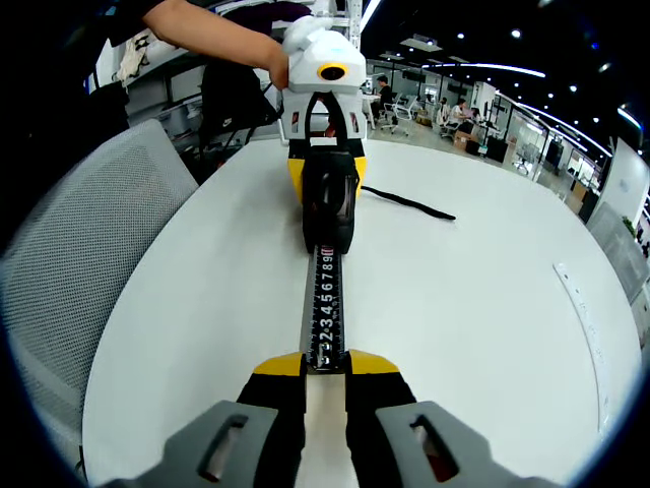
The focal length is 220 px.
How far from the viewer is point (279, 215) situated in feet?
0.802

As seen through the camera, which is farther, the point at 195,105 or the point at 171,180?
the point at 195,105

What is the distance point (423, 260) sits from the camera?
0.648 feet

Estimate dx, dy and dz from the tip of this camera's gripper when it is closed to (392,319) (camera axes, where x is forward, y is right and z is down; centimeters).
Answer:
(2.7, 4.4, -1.0)

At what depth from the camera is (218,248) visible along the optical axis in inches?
7.96

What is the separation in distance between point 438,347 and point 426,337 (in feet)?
0.043

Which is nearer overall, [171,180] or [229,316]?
[229,316]

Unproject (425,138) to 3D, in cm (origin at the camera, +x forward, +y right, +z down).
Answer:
(365.6, 196.2, -230.0)

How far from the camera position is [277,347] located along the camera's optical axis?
135 mm

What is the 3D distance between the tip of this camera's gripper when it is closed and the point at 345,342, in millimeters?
16

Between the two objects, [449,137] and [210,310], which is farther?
[449,137]

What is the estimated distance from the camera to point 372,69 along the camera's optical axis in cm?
388.5

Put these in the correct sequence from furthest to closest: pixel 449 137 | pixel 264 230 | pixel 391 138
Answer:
pixel 449 137 → pixel 391 138 → pixel 264 230

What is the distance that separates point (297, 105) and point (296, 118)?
16 mm

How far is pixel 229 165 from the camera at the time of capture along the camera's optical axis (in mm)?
372

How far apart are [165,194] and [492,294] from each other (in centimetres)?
44.5

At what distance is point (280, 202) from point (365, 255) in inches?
5.18

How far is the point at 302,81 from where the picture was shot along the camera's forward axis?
160mm

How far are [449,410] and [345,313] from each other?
0.356 ft

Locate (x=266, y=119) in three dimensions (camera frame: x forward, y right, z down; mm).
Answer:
(892, -311, -654)

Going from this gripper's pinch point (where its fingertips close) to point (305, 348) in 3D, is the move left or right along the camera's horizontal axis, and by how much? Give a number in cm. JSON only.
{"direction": "left", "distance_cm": 2.0}

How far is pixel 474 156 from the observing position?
11.017 ft

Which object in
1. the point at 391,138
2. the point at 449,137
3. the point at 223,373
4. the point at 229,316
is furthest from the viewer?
the point at 449,137

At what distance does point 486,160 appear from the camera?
331.7cm

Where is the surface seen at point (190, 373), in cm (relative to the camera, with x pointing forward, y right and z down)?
(11.1, -9.9, 8.7)

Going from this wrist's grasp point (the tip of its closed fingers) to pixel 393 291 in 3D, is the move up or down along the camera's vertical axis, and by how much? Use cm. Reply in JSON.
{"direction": "up", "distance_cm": 2.8}

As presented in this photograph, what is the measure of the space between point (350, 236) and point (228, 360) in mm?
136
